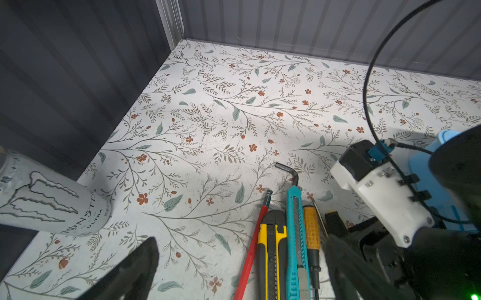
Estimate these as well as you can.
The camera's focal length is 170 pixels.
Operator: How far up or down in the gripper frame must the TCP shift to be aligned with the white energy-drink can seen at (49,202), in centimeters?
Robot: Down: 3.7 cm.
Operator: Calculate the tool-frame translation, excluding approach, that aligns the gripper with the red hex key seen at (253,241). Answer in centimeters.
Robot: Right: 2.1 cm / down: 13.0 cm.
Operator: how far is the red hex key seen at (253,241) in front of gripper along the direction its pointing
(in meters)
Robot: Roughly 0.100 m.
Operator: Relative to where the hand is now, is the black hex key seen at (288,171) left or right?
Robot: Right.
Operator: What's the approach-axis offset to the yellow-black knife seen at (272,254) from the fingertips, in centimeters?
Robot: Roughly 8.0 cm.
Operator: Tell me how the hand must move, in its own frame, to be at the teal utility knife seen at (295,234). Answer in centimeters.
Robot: Right: 8.0 cm / down: 12.1 cm / forward: 10.4 cm.
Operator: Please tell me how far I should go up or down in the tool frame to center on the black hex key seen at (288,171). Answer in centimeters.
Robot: Down: 8.0 cm.
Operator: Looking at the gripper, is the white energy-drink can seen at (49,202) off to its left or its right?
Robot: Left.
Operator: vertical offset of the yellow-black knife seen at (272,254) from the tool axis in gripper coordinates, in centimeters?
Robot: Down: 12.9 cm.
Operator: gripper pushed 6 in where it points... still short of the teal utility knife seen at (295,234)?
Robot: No.
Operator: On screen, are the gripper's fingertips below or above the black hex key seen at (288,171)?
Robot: Below.
